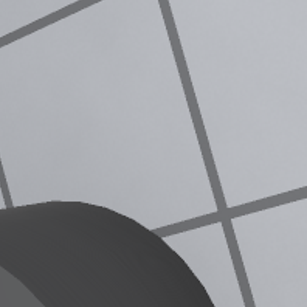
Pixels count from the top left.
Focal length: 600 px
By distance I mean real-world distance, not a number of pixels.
Query: how far the point at column 213, row 59 from the point at column 77, row 258
Result: Somewhere around 53 millimeters.
Query: Straight-line distance, the point at column 245, row 179 to the point at column 66, row 203?
Result: Best guess: 45 millimeters.
Query: how far away is the point at column 213, row 59 from the camera in this shot
Result: 136 millimeters from the camera.
Query: What's the range from the camera to the point at column 66, row 203?
Result: 150 millimeters, roughly.
